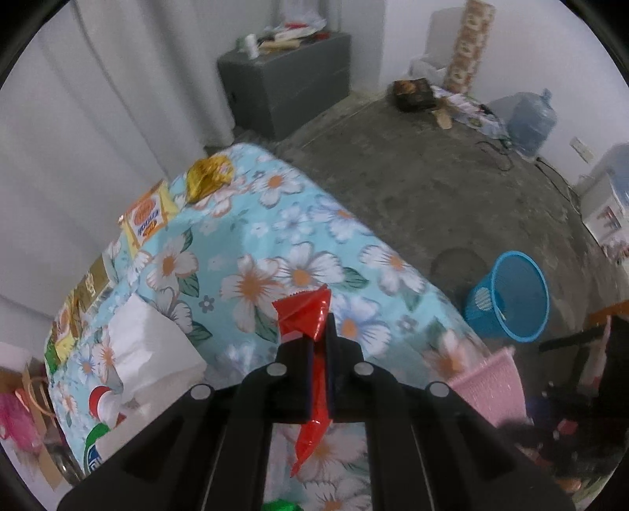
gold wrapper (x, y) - (208, 174)
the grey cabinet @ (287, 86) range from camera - 29.8 in
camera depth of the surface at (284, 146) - 37.6 in
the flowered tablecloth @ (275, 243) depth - 9.3 in
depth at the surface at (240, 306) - 8.5 in
